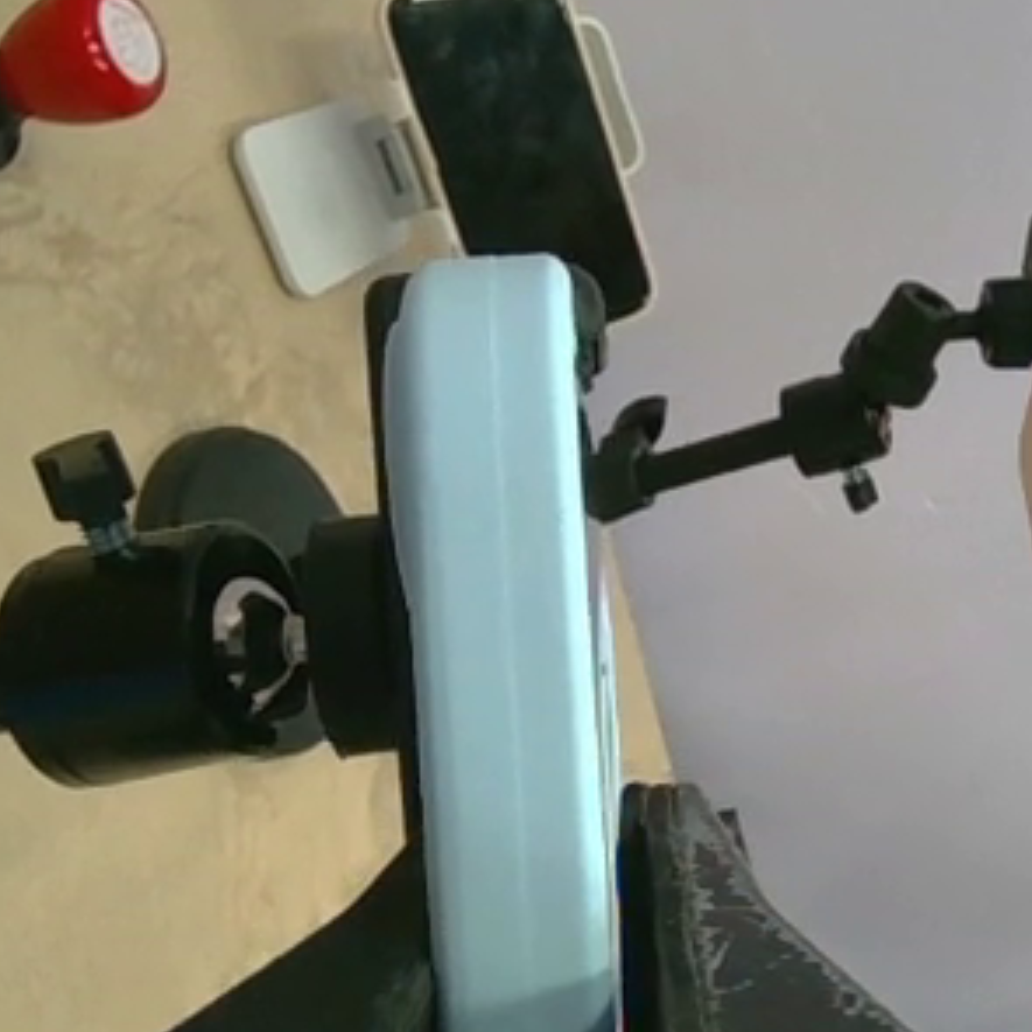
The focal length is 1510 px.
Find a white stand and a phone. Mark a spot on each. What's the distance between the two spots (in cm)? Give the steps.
White stand: pixel (330, 162), depth ≈ 61.5 cm
Phone: pixel (484, 29), depth ≈ 57.2 cm
Difference in the image plane ≈ 7.9 cm
Depth difference = 61.5 - 57.2 = 4.3 cm
Distance = √(difference in the image plane² + depth difference²) = √(7.9² + 4.3²) = 9.0 cm
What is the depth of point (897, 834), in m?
0.90
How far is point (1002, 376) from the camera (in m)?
0.82
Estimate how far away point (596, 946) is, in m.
0.10
